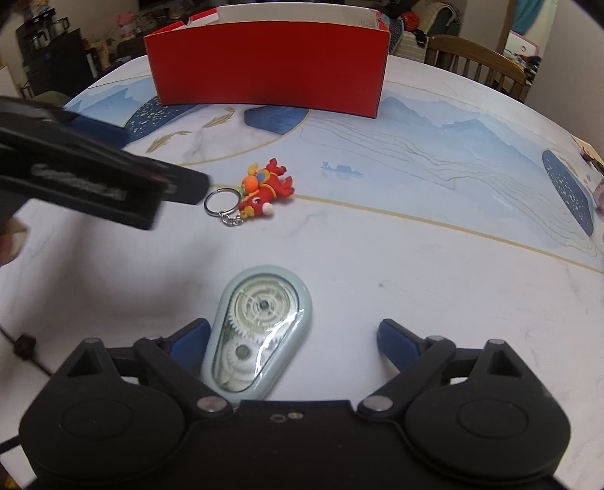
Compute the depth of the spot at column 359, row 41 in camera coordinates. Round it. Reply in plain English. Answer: I'd estimate 21 cm.
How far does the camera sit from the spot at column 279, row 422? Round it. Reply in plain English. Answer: I'd estimate 5 cm.
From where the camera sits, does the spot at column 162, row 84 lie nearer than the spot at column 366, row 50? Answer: No
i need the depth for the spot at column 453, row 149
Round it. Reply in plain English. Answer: About 26 cm from the camera.
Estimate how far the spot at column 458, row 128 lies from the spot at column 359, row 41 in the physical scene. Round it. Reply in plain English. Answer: It comes to 17 cm.
